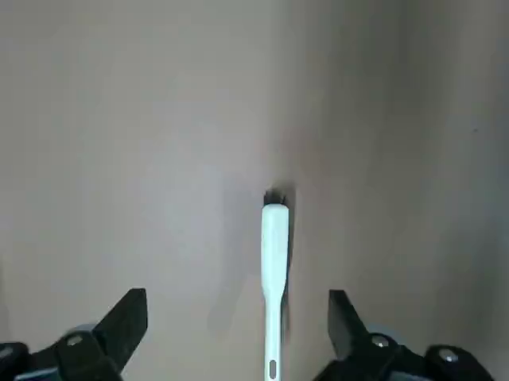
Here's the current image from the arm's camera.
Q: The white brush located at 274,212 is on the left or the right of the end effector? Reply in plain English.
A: Aligning the TCP with the white brush located at 274,212 requires a shift to the right.
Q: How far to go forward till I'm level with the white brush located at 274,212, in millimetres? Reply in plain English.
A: The remaining forward travel before the fingers are even with the white brush located at 274,212 is 281 millimetres.
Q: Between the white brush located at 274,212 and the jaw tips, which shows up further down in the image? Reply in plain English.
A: In the image, the jaw tips appear further down.
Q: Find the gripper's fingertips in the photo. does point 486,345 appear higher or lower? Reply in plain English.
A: Point 486,345 is lower in the photo.
